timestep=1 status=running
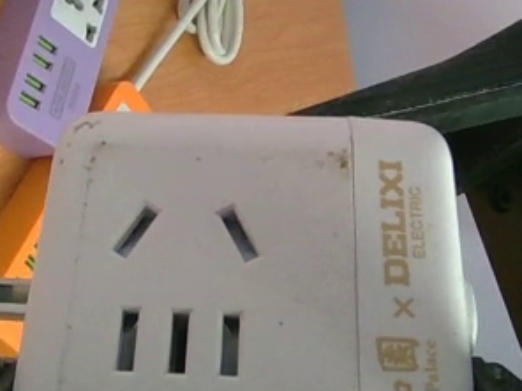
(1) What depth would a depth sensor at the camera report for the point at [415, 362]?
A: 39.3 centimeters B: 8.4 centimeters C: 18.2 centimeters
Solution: B: 8.4 centimeters
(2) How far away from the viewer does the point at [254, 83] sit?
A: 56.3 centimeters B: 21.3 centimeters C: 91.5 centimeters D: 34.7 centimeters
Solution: A: 56.3 centimeters
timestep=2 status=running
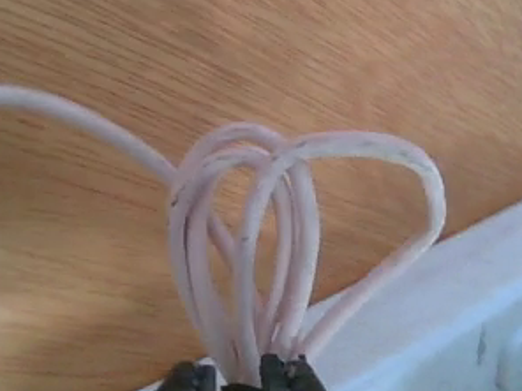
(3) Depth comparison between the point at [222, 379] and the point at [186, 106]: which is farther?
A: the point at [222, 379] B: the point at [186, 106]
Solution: B: the point at [186, 106]
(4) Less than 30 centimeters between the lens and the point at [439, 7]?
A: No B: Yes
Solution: B: Yes
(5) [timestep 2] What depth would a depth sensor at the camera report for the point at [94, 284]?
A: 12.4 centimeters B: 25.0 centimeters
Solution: A: 12.4 centimeters
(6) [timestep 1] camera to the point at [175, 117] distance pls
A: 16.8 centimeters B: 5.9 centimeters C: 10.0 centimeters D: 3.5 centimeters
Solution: C: 10.0 centimeters
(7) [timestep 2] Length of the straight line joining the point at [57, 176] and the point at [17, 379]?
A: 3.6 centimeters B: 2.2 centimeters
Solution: A: 3.6 centimeters
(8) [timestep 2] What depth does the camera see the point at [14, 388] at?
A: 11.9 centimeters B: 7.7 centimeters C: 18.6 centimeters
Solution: A: 11.9 centimeters
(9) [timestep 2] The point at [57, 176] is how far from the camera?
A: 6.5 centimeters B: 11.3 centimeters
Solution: B: 11.3 centimeters
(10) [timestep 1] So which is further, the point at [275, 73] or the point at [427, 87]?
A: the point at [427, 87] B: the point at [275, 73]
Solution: B: the point at [275, 73]
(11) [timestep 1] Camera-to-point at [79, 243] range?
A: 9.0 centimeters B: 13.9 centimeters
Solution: A: 9.0 centimeters
